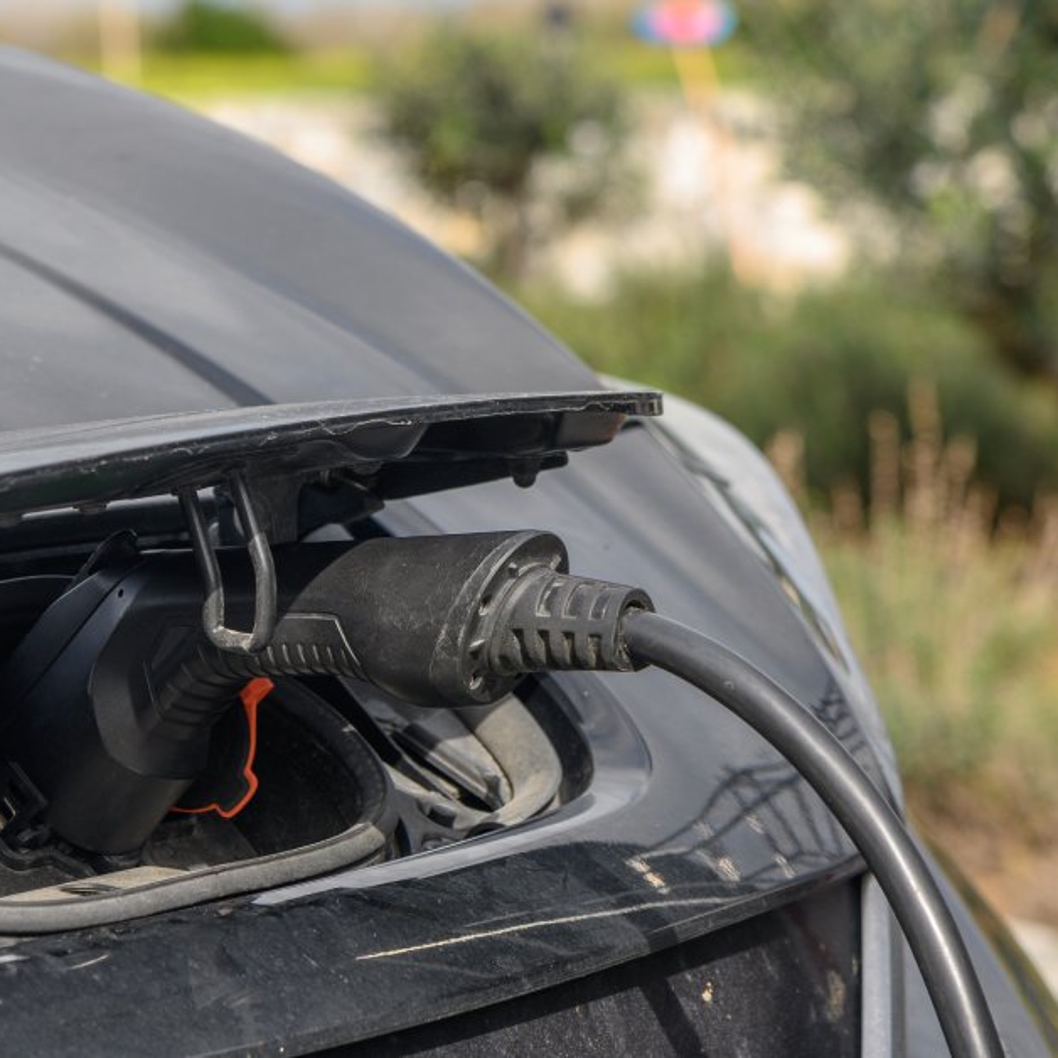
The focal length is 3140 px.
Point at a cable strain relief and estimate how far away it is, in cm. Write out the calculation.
Pixel: (566, 625)
Edge pixels: (487, 642), (654, 607)
Size in the image = √((654 - 487)² + (642 - 607)²) = 171 px
Real size ≈ 4.9 cm
Depth = focal length · real size / size in the image = 3140 · 4.9 / 171 = 90.0 cm
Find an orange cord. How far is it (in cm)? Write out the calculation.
Pixel: (250, 764)
Edge pixels: (223, 817), (263, 676)
Size in the image = √((263 - 223)² + (817 - 676)²) = 147 px
Real size ≈ 4.5 cm
Depth = focal length · real size / size in the image = 3140 · 4.5 / 147 = 96.1 cm
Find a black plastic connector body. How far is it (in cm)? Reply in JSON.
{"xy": [332, 617], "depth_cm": 91.5}
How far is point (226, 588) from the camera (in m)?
0.939
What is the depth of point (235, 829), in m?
1.039
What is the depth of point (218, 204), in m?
1.243
